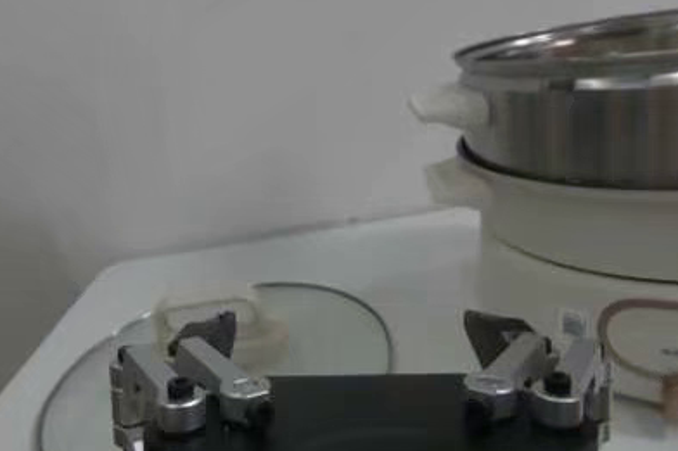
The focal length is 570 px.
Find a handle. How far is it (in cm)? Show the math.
Location: (452, 106)
Edge pixels: (409, 106), (488, 106)
Apparent span = 488 - 409 = 79 px
Physical span ≈ 5.7 cm
Distance from the camera = focal length * physical span / apparent span = 570 * 5.7 / 79 = 41.1 cm
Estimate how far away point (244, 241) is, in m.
0.752
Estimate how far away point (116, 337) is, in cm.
55.3
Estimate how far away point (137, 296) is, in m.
0.642
